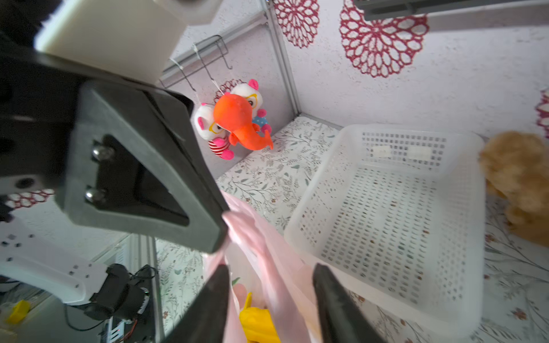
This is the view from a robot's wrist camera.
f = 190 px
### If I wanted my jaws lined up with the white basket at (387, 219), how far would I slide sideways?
Probably 25.0 centimeters to the right.

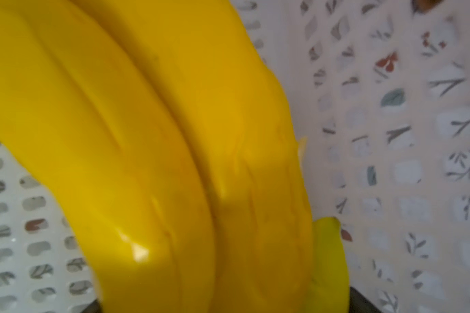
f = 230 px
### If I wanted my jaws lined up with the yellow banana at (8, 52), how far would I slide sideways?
Probably 5.2 centimeters to the left.

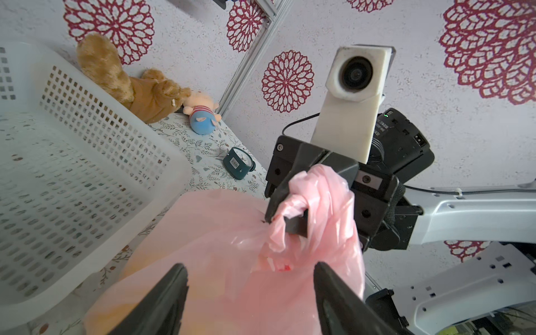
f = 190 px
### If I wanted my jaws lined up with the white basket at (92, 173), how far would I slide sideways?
Probably 28.2 centimeters to the left.

